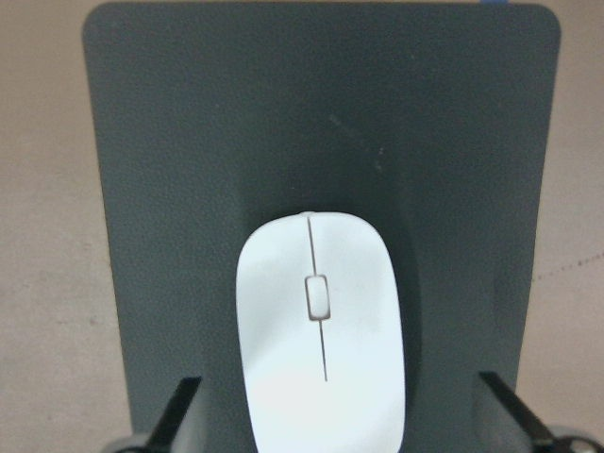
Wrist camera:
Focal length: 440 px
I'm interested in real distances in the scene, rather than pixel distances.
Give me the direct distance from the point at <476, 163> to the point at <164, 221>. Tell me briefly. Answer: ~0.118 metres
i need the depth for the point at <68, 210>
Tell me briefly. Answer: Close to 0.160 metres.
How far does the camera sit from the point at <542, 15>? Tell me briefly. Answer: The camera is 0.152 metres from the point at <542, 15>.
